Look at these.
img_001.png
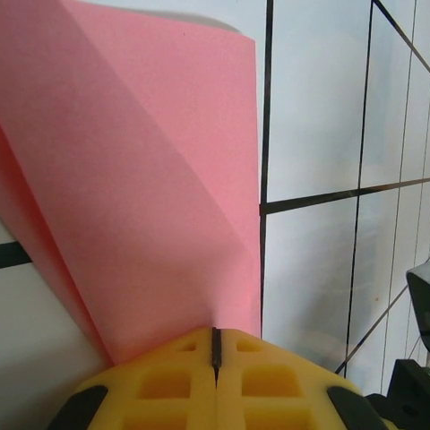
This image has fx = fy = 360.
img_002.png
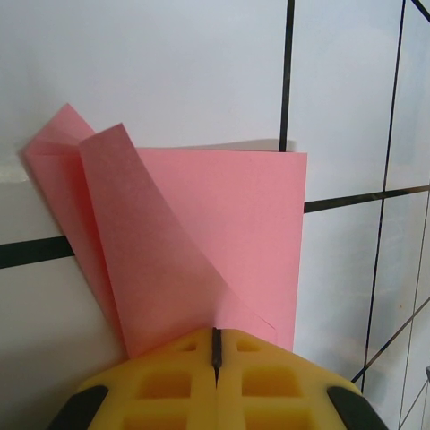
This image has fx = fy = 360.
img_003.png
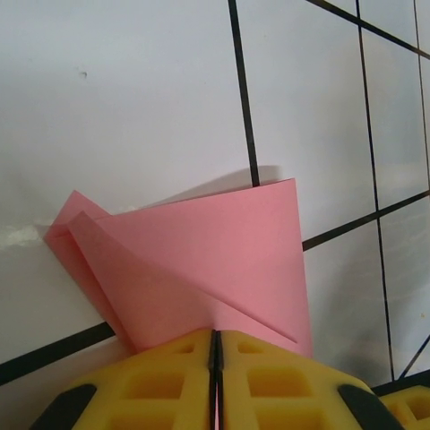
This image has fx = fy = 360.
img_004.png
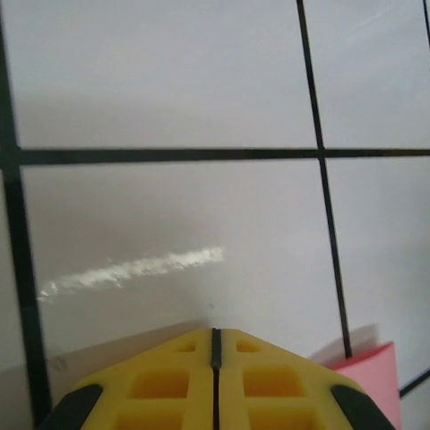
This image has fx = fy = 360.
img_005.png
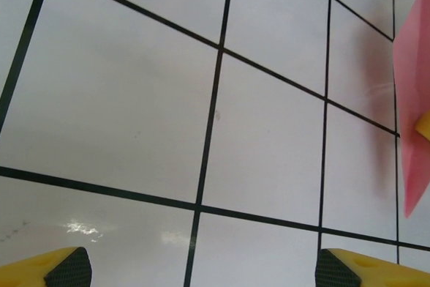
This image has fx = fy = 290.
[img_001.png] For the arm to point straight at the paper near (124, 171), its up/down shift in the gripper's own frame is 4.8 cm up.
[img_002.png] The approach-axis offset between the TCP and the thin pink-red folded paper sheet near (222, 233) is 1.1 cm.
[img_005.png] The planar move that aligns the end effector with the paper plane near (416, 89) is 16.8 cm to the right and 2.0 cm up.
